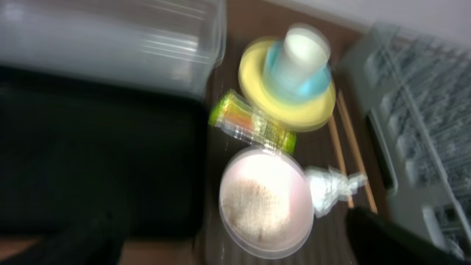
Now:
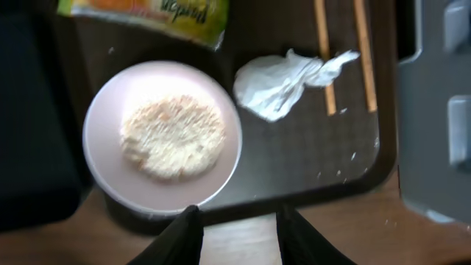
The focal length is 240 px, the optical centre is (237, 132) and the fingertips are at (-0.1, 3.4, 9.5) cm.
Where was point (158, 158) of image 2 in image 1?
[247, 218]
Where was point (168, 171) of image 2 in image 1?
[251, 229]
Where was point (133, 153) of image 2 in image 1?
[232, 209]
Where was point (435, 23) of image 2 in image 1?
[400, 169]
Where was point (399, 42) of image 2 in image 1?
[383, 180]
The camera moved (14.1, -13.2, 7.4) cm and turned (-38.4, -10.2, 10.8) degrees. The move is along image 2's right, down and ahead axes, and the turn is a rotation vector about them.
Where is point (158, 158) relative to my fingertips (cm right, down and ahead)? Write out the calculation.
In image 1: (247, 218)
Lens distortion: small
Without the rotation = (247, 218) rotated by (38.4, 10.2, -10.8) degrees = (292, 43)
Shift in x = 292 − 158 = 134 px
Pixels from centre = 292 − 237 = 55 px
Depth = (focal length × move right − pixels from centre × move ahead) / shift = (240 × 14.1 − 55 × 7.4) / 134 = (3384 − 407) / 134 = 2977 / 134 = 22.2 cm
Right of the camera = (x − centre x) × depth / focal length = (158 − 237) × 22.2 / 240 = -7.3 cm
Down from the camera = (y − centre y) × depth / focal length = (158 − 132) × 22.2 / 240 = 2.4 cm
From the fingertips = (right, down, depth) − fingertips = (-7.3, 2.4, 22.2) − (-0.1, 3.4, 9.5) = (-7.2, -1.0, 12.7) cm
If I closed now, would that point be between the fingertips? no
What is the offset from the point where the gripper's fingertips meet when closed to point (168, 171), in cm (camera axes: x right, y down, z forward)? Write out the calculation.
In image 1: (251, 229)
Lens distortion: small
Without the rotation = (251, 229) rotated by (38.4, 10.2, -10.8) degrees = (298, 54)
Shift in x = 298 − 168 = 130 px
Pixels from centre = 298 − 237 = 61 px
Depth = (focal length × move right − pixels from centre × move ahead) / shift = (240 × 14.1 − 61 × 7.4) / 130 = (3384 − 451.4) / 130 = 2932.6 / 130 = 22.6 cm
Right of the camera = (x − centre x) × depth / focal length = (168 − 237) × 22.6 / 240 = -6.5 cm
Down from the camera = (y − centre y) × depth / focal length = (171 − 132) × 22.6 / 240 = 3.7 cm
From the fingertips = (right, down, depth) − fingertips = (-6.5, 3.7, 22.6) − (-0.1, 3.4, 9.5) = (-6.4, 0.3, 13.1) cm
If I closed now, would that point be between the fingertips? no
